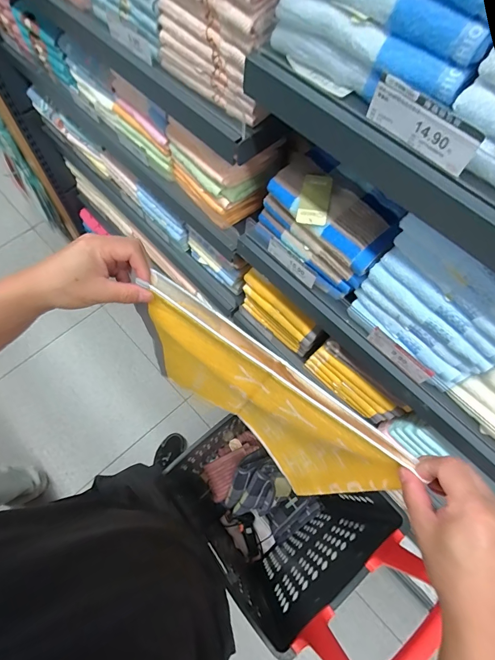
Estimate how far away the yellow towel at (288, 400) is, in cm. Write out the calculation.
Edges: (136, 281), (398, 477)
Real span ~ 47.7 cm
Apparent span = sqrt((398 - 136)**2 + (477 - 281)**2) = 327 px
Focal length ~ 360 px
Depth = focal length * real span / apparent span = 360 * 47.7 / 327 = 52.5 cm
